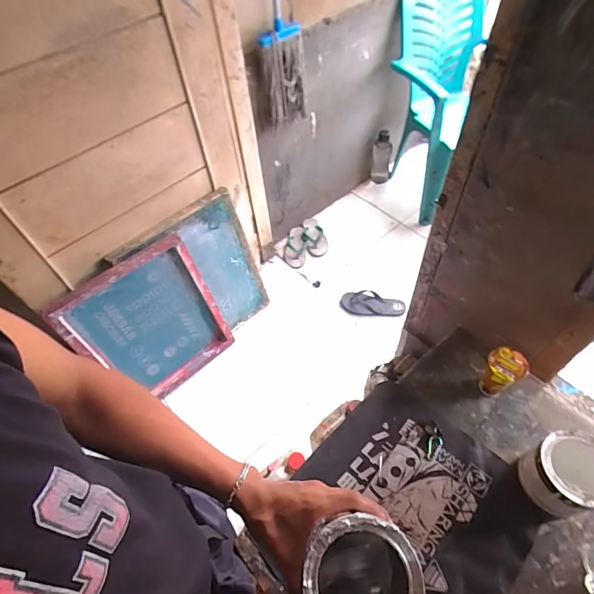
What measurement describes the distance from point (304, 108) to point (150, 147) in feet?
2.317

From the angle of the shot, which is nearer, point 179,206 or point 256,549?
point 256,549

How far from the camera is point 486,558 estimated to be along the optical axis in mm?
638

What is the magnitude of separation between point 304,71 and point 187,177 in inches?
21.41

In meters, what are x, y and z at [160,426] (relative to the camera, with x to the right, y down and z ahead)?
(-0.148, 0.140, 0.423)

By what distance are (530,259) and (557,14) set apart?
1.309 feet

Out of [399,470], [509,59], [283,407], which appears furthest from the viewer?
[283,407]

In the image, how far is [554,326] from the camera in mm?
768

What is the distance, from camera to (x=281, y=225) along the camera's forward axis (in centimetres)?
201.5

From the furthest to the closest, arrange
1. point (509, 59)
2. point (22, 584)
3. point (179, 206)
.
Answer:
point (179, 206)
point (509, 59)
point (22, 584)

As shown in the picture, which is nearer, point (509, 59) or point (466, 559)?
point (509, 59)

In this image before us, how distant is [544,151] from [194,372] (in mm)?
1397

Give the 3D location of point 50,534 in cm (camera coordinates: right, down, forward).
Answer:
(-12.5, 12.0, 19.9)

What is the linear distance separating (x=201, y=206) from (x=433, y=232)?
0.820 m

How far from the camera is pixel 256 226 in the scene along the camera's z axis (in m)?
1.713

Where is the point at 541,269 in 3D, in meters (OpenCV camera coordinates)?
(0.456, -0.052, 0.729)

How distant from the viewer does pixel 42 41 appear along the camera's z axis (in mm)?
777

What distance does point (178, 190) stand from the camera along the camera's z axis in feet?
4.186

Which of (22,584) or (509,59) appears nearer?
(22,584)

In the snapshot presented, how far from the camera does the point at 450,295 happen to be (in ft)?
3.158

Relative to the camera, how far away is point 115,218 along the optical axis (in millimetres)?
1158

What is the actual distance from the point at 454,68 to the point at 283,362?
150.6cm

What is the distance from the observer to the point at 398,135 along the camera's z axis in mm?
1924
